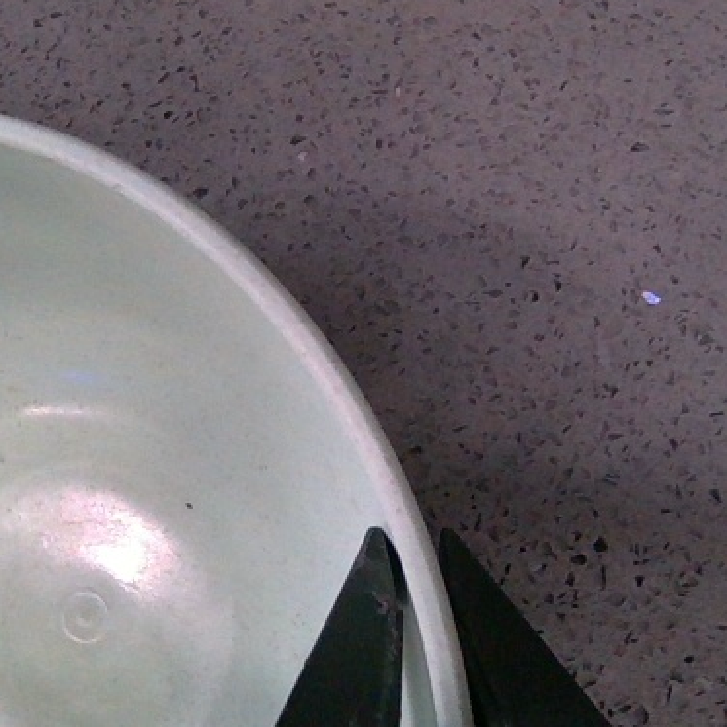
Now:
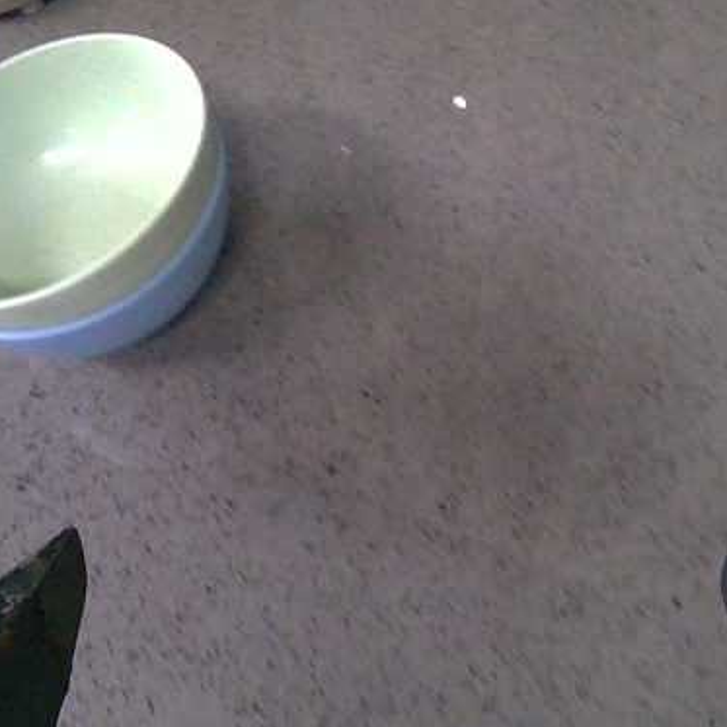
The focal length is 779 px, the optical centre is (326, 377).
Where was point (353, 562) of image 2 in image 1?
out of view
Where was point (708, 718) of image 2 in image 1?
out of view
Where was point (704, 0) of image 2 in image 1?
out of view
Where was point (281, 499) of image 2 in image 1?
out of view
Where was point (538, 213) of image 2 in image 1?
[365, 193]
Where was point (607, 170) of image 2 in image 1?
[478, 104]
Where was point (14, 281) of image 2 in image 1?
out of view
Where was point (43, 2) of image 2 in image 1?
out of view
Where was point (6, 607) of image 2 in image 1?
on the gripper
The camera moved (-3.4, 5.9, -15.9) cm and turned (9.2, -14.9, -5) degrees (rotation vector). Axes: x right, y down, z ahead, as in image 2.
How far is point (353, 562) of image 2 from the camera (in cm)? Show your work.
Match in image 1: out of view, so can't triangulate
Depth by eye ~ 27.4 cm
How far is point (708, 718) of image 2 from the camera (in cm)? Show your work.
Match in image 1: out of view, so can't triangulate
Depth by eye ~ 23.4 cm
